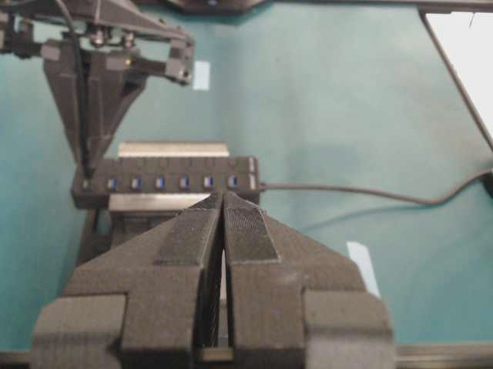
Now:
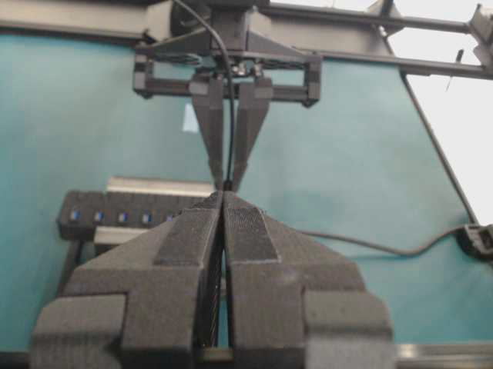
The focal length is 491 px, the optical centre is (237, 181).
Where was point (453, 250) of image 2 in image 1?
[479, 196]
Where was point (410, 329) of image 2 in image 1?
[436, 280]
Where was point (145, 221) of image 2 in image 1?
[159, 186]
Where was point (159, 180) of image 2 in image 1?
[170, 142]
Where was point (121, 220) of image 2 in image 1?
[134, 186]
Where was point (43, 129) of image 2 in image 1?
[51, 97]
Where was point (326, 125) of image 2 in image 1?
[342, 73]
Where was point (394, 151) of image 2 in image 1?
[414, 96]
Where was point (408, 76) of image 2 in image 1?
[428, 15]
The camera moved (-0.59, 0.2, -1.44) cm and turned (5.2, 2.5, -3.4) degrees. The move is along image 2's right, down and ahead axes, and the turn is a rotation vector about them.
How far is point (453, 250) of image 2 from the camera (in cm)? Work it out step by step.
Match in image 1: (479, 196)
Lens distortion: small
With the camera's turn undone = (479, 196) rotated by (-5.2, -2.5, 3.4) degrees = (452, 254)
Shift in y = 254 - 250 = 4 px, too small to triangulate
Depth ≈ 52.7 cm
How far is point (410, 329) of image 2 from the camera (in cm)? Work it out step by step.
Match in image 1: (436, 280)
Lens distortion: small
With the camera's turn undone = (436, 280) rotated by (-5.2, -2.5, 3.4) degrees = (408, 337)
Shift in y = 337 - 329 = 8 px, too small to triangulate
Depth ≈ 44.9 cm
